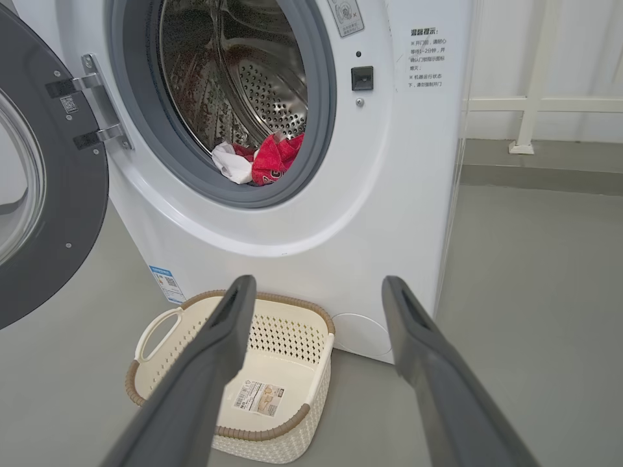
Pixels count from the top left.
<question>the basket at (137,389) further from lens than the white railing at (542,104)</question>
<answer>no</answer>
